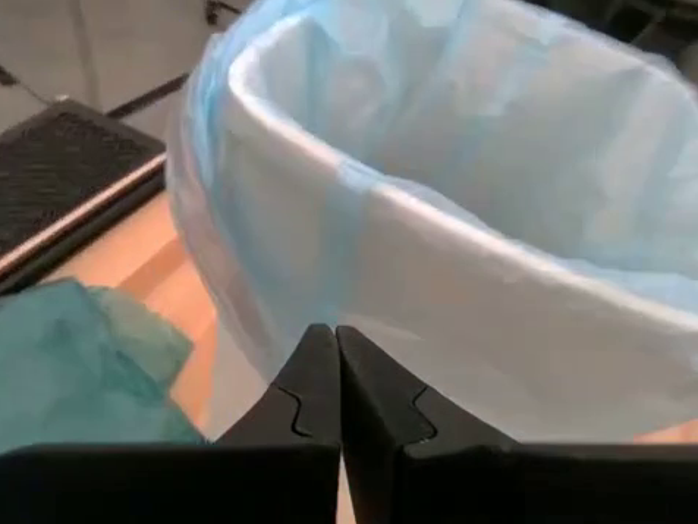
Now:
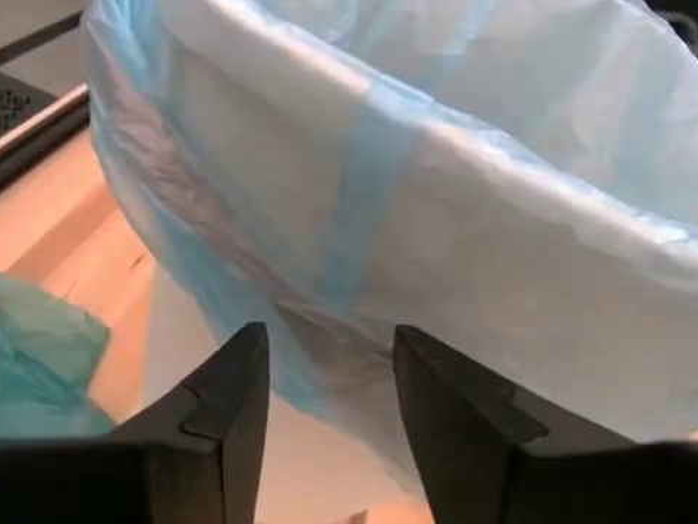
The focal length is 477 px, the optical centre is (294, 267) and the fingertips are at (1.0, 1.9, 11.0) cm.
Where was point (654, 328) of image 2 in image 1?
[574, 345]
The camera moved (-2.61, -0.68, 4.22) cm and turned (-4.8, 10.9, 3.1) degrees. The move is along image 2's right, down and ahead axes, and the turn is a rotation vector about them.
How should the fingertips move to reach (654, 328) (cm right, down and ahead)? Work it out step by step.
Match in image 1: (574, 345)
Lens distortion: small
With the camera's turn undone = (574, 345) rotated by (4.8, -10.9, -3.1) degrees = (464, 288)
Shift in x = 464 - 654 = -190 px
Pixels from centre = 464 - 294 = 170 px
Depth = (focal length × move right - pixels from centre × move ahead) / shift = (477 × (-2.61) - 170 × 4.22) / (-190) = (-1244.97 - 717.4) / (-190) = -1962.37 / (-190) = 10.3 cm
Right of the camera = (x - centre x) × depth / focal length = (654 - 294) × 10.3 / 477 = 7.8 cm
Down from the camera = (y - centre y) × depth / focal length = (328 - 267) × 10.3 / 477 = 1.3 cm
From the fingertips = (right, down, depth) - fingertips = (7.8, 1.3, 10.3) - (1.0, 1.9, 11.0) = (6.8, -0.6, -0.7) cm
Would closing now pinch that exact spot? no
